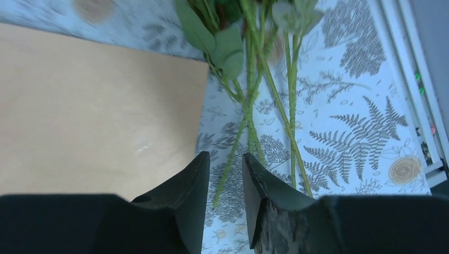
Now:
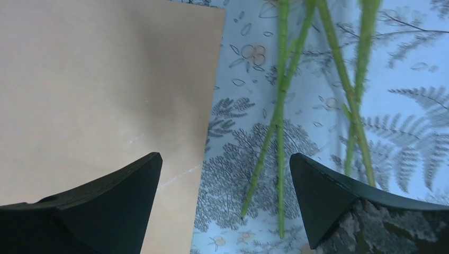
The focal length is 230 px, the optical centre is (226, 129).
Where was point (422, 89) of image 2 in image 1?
[348, 115]
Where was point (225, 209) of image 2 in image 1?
[226, 205]
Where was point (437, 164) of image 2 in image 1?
[363, 163]
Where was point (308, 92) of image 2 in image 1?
[282, 118]
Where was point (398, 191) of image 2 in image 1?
[343, 183]
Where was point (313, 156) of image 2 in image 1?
[287, 161]
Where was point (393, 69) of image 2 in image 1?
[330, 104]
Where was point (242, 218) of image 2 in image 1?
[239, 211]
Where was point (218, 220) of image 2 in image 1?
[221, 215]
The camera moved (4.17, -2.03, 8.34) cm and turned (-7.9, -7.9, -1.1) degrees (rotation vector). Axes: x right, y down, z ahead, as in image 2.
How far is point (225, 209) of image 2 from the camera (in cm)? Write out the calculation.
Match in image 1: (226, 205)
Lens distortion: small
Corrected for the turn = (226, 205) rotated by (7.9, 7.9, 1.1) degrees = (256, 172)
Disparity in y = 172 - 209 = -37 px
Pixels from centre = 172 - 129 = 43 px
Depth = (focal length * move down - pixels from centre * move ahead) / disparity = (230 * (-2.03) - 43 * 8.34) / (-37) = (-466.9 - 358.62) / (-37) = -825.52 / (-37) = 22.3 cm
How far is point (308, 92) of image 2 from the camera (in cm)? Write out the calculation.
Match in image 1: (282, 118)
Lens distortion: small
Corrected for the turn = (282, 118) rotated by (7.9, 7.9, 1.1) degrees = (319, 86)
Disparity in x = 319 - 308 = 11 px
Pixels from centre = 319 - 226 = 93 px
Depth = (focal length * move right - pixels from centre * move ahead) / disparity = (230 * 4.17 - 93 * 8.34) / 11 = (959.1 - 775.62) / 11 = 183.48 / 11 = 16.7 cm
